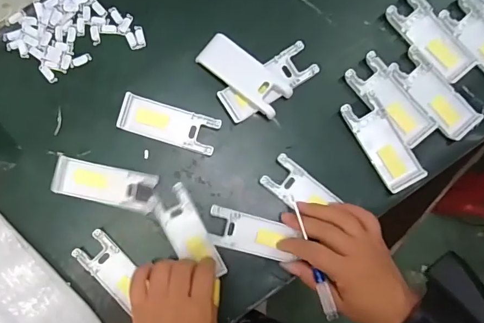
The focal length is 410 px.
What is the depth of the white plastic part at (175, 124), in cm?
44.2
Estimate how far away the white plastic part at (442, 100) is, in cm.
44.0
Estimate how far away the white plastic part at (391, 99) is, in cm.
43.9
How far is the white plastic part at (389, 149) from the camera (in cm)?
43.5
